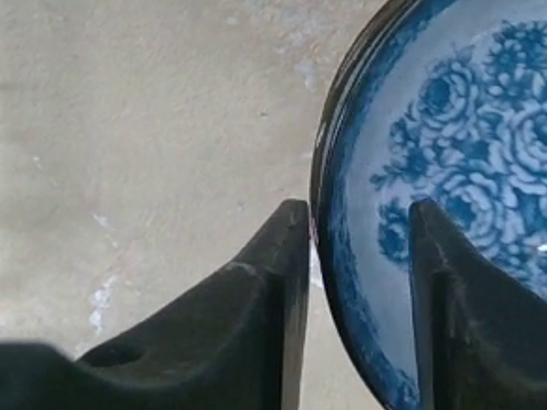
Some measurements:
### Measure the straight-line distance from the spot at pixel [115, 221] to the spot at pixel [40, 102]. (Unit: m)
Somewhere around 0.045 meters.

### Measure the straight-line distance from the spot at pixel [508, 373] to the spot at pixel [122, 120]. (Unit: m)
Somewhere around 0.195 meters.

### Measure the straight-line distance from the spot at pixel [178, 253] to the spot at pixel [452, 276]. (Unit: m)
Somewhere around 0.163 meters.

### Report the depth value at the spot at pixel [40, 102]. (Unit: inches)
Estimated at 9.5 inches.

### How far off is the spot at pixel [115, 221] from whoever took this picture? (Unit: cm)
Around 25.2 centimeters.

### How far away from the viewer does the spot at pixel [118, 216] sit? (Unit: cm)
Around 25.1 centimeters.

